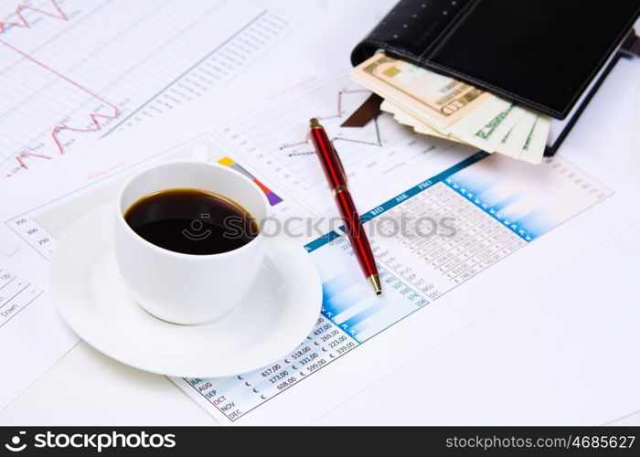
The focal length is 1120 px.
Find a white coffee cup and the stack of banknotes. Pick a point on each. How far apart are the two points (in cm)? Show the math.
White coffee cup: pixel (179, 270), depth ≈ 54.6 cm
Stack of banknotes: pixel (453, 109), depth ≈ 73.2 cm
Offset in the image plane ≈ 18.5 cm
Depth offset = 73.2 − 54.6 = 18.6 cm
Total distance = √(offset in the image plane² + depth offset²) = √(18.5² + 18.6²) = 26.2 cm
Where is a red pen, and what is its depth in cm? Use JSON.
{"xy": [345, 204], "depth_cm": 66.9}
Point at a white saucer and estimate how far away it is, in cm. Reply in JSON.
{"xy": [172, 342], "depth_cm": 57.3}
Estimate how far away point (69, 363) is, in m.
0.576
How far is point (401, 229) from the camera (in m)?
0.681
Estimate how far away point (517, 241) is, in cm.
68.4
